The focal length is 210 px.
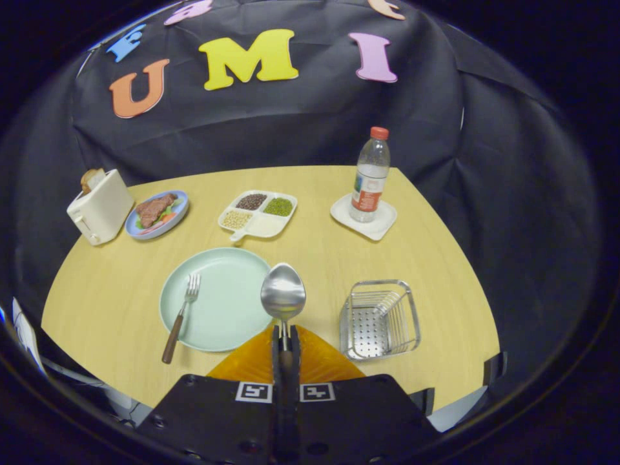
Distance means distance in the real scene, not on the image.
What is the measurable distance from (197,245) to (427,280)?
0.464 meters

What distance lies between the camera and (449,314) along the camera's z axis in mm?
266

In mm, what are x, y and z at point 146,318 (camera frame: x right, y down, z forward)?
(-276, 169, 243)

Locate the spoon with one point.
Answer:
(283,292)

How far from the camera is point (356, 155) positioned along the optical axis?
2.660 ft

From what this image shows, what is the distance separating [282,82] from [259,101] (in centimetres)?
12.5

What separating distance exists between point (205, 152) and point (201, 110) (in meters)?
0.214

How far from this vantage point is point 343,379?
2.72 inches

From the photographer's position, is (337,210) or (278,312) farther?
(337,210)

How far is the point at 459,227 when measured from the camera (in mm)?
795

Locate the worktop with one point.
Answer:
[100,303]

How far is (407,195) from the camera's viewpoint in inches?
21.60

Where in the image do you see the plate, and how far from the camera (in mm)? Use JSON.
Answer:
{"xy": [219, 299], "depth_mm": 290}

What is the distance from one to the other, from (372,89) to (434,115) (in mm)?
296

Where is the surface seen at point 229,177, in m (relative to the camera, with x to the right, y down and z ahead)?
(-0.271, -0.219, 0.652)

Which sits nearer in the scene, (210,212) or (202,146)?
(210,212)

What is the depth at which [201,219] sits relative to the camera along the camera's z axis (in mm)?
459

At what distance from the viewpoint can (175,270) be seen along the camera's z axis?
29.8 cm

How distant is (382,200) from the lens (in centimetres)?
52.6

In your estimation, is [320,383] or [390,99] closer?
[320,383]
